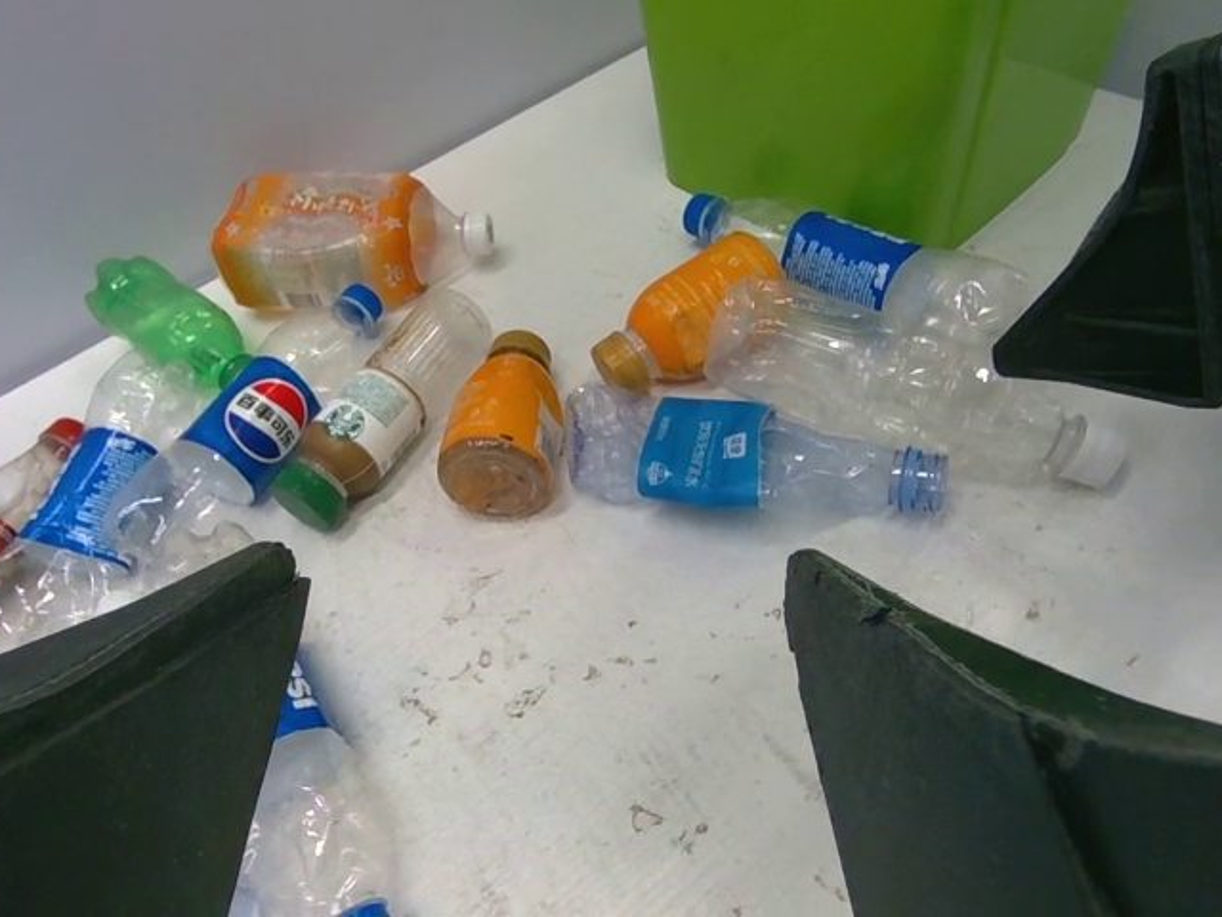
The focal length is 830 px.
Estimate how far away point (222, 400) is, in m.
0.493
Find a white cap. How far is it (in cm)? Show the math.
Position in the image: (1091, 467)
Edges: (1080, 485), (1102, 428)
Size in the image = √((1102 - 1080)² + (485 - 428)²) = 61 px
Actual size ≈ 3.0 cm
Distance from the camera = focal length · actual size / size in the image = 830 · 3.0 / 61 = 40.8 cm
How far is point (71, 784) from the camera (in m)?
0.081
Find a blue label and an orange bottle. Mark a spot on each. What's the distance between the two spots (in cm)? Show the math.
Blue label: at (703, 447), depth ≈ 43.4 cm
Orange bottle: at (652, 352), depth ≈ 48.9 cm
Gap across the image ≈ 6.2 cm
Depth gap = 48.9 - 43.4 = 5.5 cm
Distance = √(gap across the image² + depth gap²) = √(6.2² + 5.5²) = 8.3 cm
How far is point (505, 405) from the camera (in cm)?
44.7
